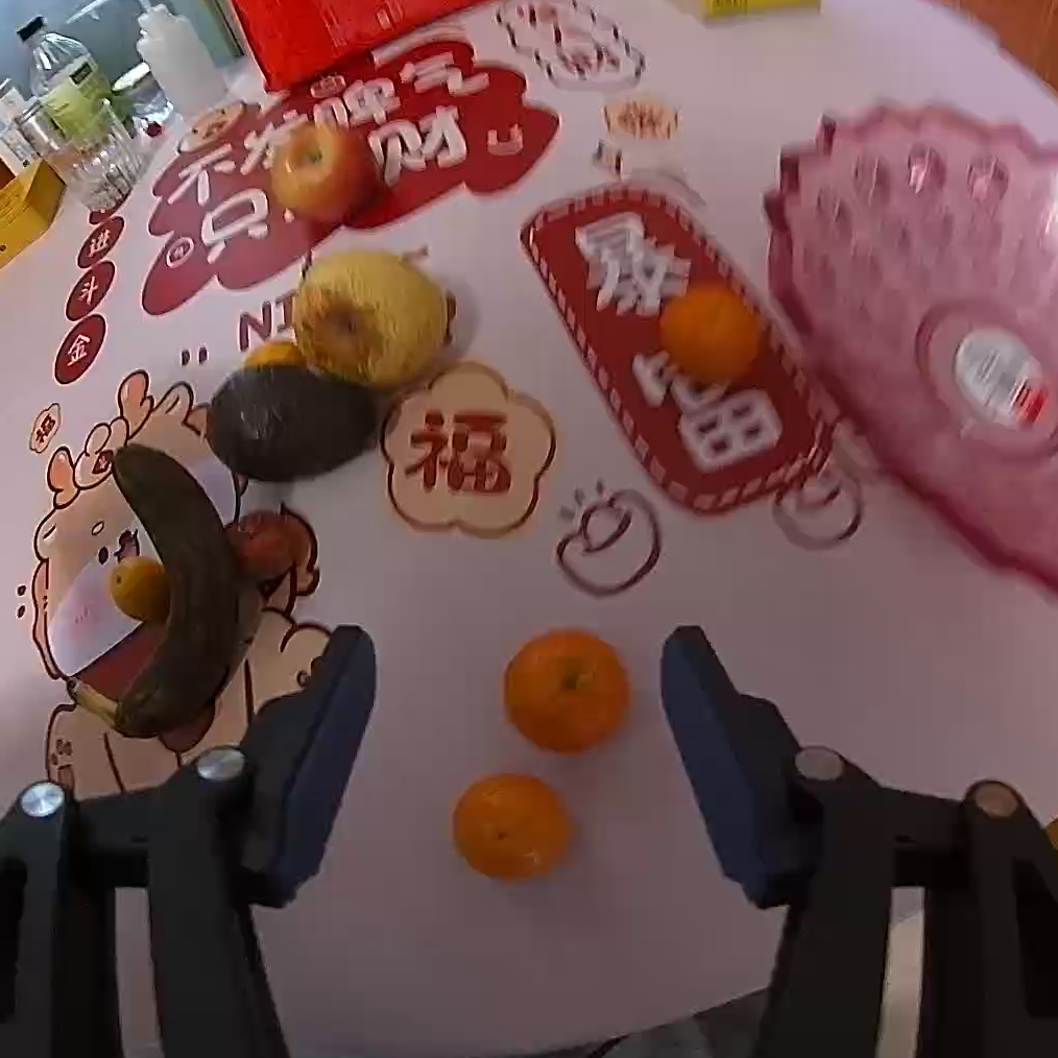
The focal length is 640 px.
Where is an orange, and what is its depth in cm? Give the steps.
Location: (566, 690)
Edge pixels: (522, 736), (612, 647)
Apparent size = sqrt((612 - 522)**2 + (736 - 647)**2) = 127 px
Physical size ~ 4.4 cm
Distance = focal length * physical size / apparent size = 640 * 4.4 / 127 = 22.2 cm
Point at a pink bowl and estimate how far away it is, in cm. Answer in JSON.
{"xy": [1007, 371], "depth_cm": 24.9}
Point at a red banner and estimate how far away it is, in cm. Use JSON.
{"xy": [673, 351], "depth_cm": 27.0}
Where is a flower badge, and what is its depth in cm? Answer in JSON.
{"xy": [466, 452], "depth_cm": 29.0}
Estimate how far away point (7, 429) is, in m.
0.38
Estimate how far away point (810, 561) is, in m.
0.24
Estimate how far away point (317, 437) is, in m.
0.27
